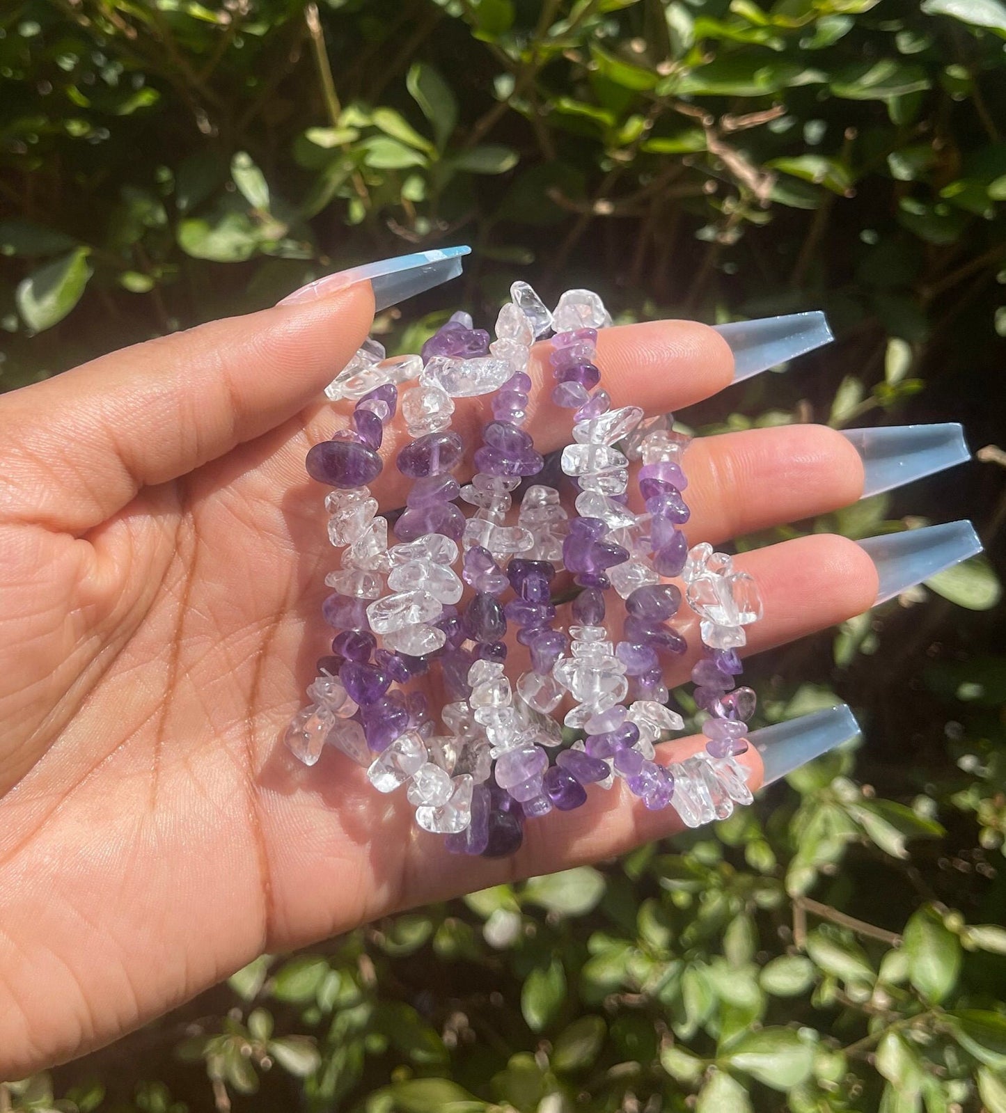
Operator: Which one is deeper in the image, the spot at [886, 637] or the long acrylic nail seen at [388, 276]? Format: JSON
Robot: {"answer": "spot at [886, 637]"}
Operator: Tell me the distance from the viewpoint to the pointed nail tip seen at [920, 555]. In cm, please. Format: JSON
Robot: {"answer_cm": 22.6}
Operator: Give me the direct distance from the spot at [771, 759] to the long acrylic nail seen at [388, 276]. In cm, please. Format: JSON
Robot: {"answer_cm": 9.7}
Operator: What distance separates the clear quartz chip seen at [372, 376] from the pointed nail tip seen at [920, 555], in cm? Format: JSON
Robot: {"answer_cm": 9.1}
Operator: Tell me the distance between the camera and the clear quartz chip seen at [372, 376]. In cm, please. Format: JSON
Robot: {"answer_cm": 22.0}
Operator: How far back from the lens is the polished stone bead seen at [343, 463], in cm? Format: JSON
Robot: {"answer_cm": 20.8}
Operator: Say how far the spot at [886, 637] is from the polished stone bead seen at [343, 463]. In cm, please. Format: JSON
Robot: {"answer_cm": 10.8}
